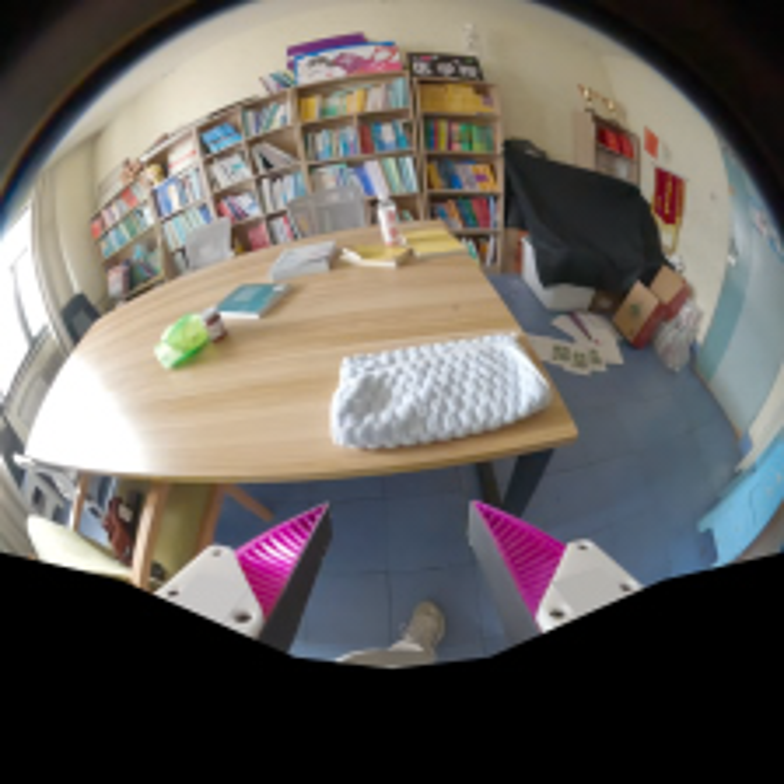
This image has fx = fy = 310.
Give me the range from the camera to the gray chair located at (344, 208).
1570mm.
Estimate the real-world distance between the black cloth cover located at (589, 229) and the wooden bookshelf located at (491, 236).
844mm.
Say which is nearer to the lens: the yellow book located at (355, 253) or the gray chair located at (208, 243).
The yellow book.
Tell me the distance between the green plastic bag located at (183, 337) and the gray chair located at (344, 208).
1316mm.
